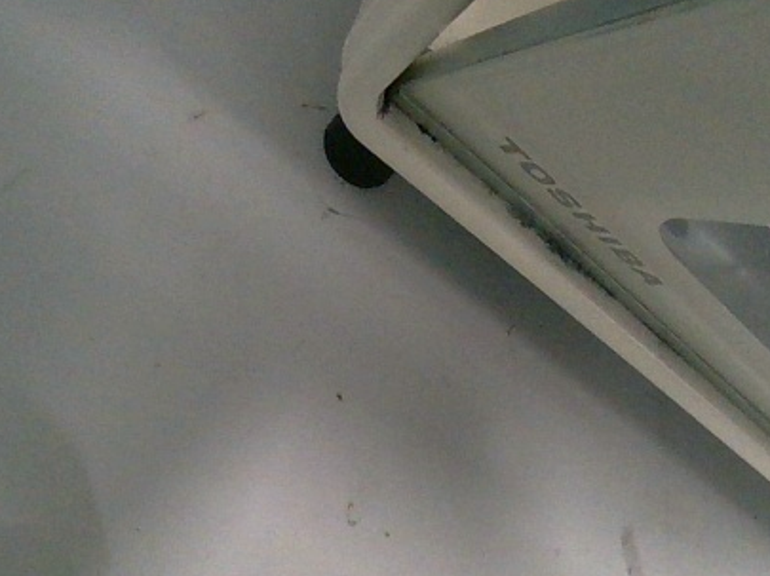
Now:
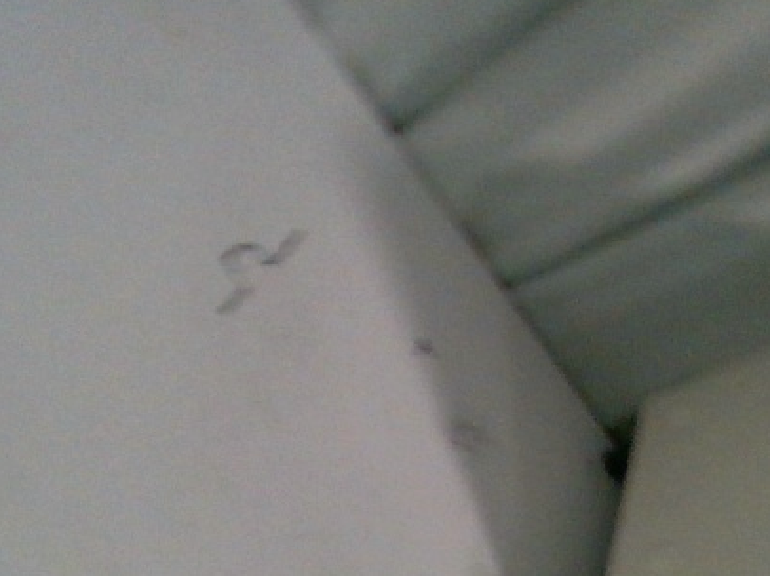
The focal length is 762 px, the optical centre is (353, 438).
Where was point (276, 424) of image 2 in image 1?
out of view
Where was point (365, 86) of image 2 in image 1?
out of view
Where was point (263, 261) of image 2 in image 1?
out of view
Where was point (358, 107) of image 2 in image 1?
out of view
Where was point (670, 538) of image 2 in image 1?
out of view
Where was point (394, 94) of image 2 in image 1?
out of view
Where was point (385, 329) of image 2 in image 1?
out of view
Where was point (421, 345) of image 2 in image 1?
out of view
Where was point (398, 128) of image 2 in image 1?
out of view
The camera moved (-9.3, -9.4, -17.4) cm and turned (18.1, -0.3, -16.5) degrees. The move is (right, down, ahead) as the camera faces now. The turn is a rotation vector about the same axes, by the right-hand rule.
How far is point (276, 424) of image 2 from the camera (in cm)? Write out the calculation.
In image 1: out of view, so can't triangulate
Depth ≈ 28.4 cm
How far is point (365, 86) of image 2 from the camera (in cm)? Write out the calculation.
In image 1: out of view, so can't triangulate
Depth ≈ 41.7 cm
